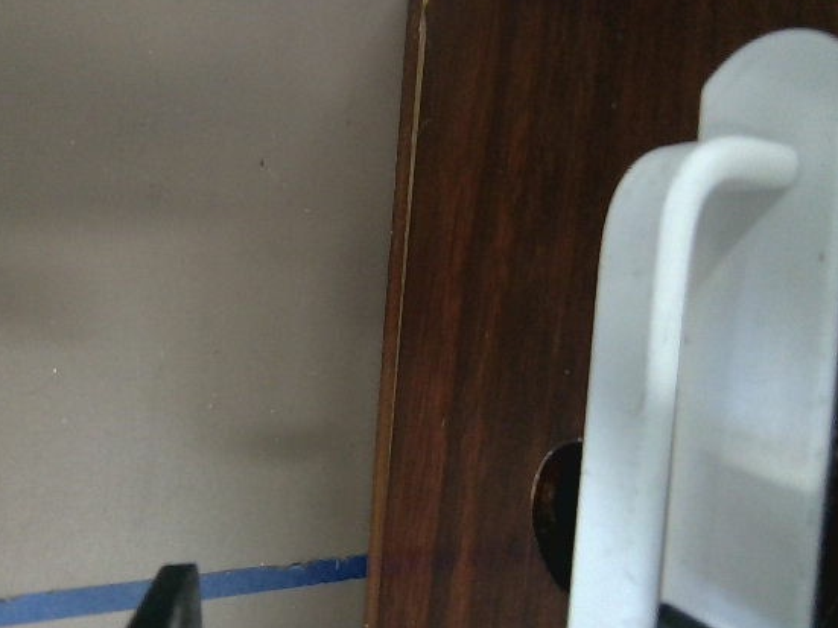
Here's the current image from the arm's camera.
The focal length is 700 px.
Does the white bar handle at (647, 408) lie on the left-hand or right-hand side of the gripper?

The white bar handle at (647, 408)? right.

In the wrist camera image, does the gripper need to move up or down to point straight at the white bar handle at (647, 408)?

Go up.

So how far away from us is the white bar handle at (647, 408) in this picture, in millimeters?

Its depth is about 112 millimetres.

